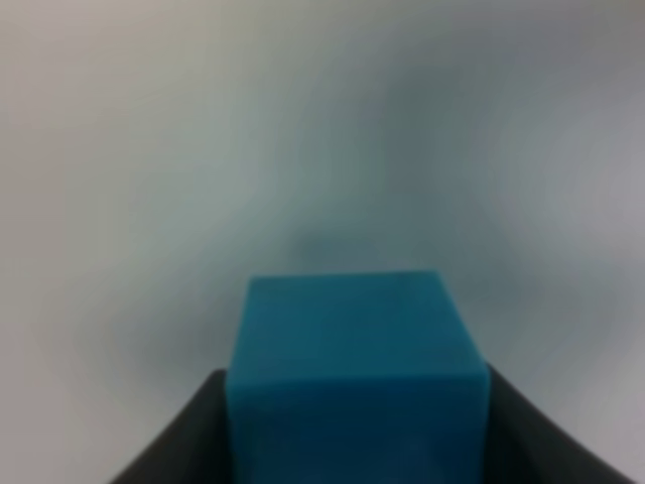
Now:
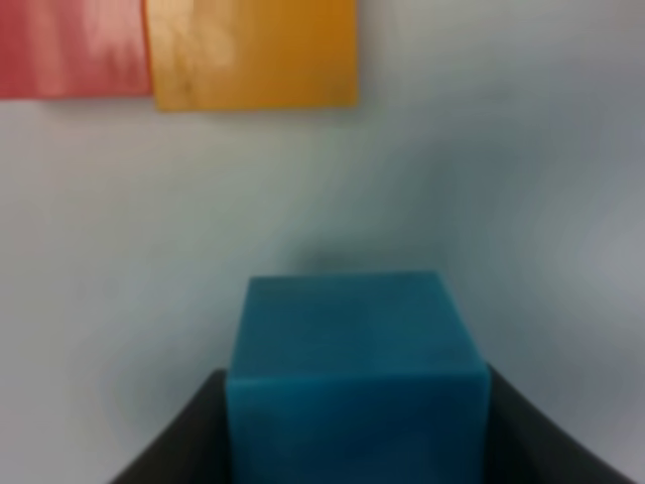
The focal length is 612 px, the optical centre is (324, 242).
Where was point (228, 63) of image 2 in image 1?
out of view
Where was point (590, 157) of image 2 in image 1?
out of view
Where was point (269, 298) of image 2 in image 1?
moved
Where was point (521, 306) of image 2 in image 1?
out of view
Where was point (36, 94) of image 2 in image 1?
out of view
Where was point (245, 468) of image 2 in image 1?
on the gripper
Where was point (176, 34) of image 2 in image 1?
out of view
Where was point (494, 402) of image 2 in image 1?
on the gripper
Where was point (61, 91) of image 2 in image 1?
out of view
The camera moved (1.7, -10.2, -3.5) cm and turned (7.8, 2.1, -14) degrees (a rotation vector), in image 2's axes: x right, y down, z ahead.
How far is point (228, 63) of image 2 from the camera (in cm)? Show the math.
In image 1: out of view, so can't triangulate
Estimated depth ≈ 12.9 cm
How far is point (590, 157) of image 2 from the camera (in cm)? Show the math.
In image 1: out of view, so can't triangulate
Estimated depth ≈ 16.9 cm
